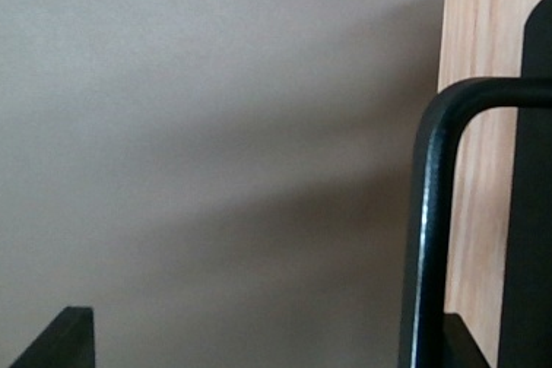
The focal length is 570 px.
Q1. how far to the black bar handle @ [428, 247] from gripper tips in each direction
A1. 43 millimetres to the right; 24 millimetres up; 26 millimetres back

